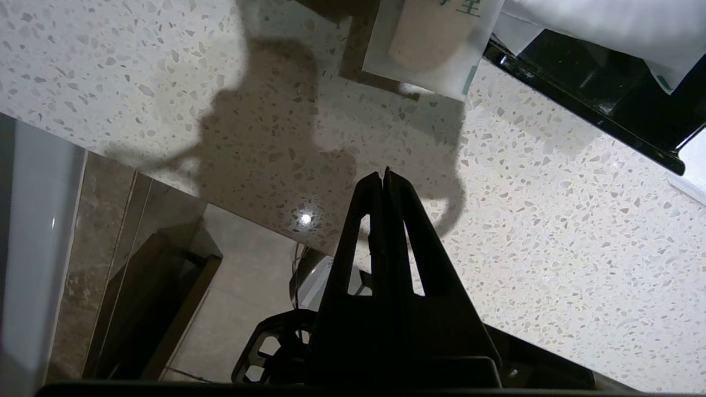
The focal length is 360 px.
Input: Judging from the image, how far is the speckled cream counter near (551, 232) from the spot at pixel (203, 312)?
(A) 136.0 centimeters
(B) 194.6 centimeters
Output: A
Input: Judging from the image, how far is the spot at pixel (42, 234) from the spot at pixel (564, 300)?
(A) 30.9 centimeters
(B) 61.0 centimeters
Output: B
Input: Judging from the image, how far is the spot at pixel (313, 216) from the spot at pixel (677, 125)?
(A) 2.5 centimeters
(B) 8.6 centimeters
(C) 4.6 centimeters
(D) 16.1 centimeters
Output: D
Input: Judging from the image, how far is the spot at pixel (670, 321) from the spot at pixel (91, 95)?
(A) 36.1 centimeters
(B) 21.5 centimeters
(C) 12.9 centimeters
(D) 60.4 centimeters
Output: A
Input: Would the speckled cream counter near (551, 232) be more than 31 centimeters from the camera in this shot?
(A) No
(B) Yes
Output: A
Input: Which one is deeper in the image, the spot at pixel (91, 95) or the spot at pixel (203, 312)?
(A) the spot at pixel (203, 312)
(B) the spot at pixel (91, 95)
Output: A
